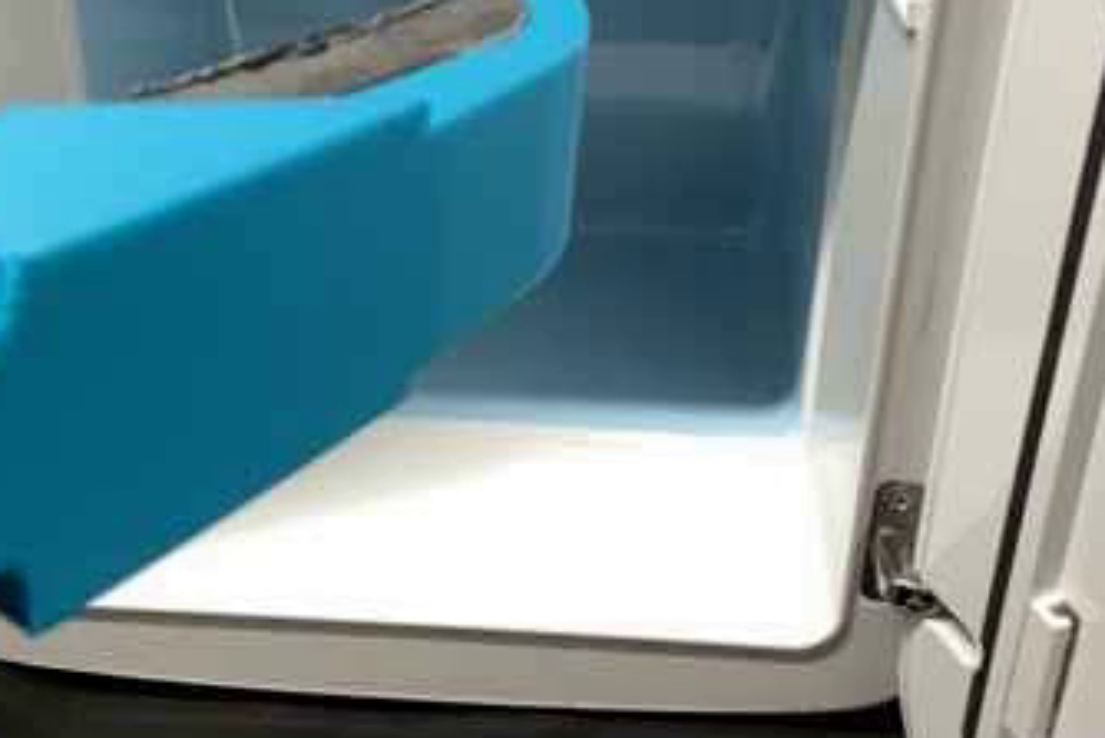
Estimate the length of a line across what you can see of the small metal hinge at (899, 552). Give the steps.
Real size ≈ 2.7 cm
Endpoints: (899, 484), (899, 607)
Size in the image = 607 - 484 = 123 px
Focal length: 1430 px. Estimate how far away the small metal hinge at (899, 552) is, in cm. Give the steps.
Distance = focal length * real size / size in the image = 1430 * 2.7 / 123 = 31.4 cm
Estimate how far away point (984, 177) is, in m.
0.285
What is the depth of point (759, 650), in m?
0.353
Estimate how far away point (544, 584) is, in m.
0.369
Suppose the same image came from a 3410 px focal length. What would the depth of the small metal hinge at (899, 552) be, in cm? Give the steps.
Distance = focal length * real size / size in the image = 3410 * 2.7 / 123 = 74.9 cm
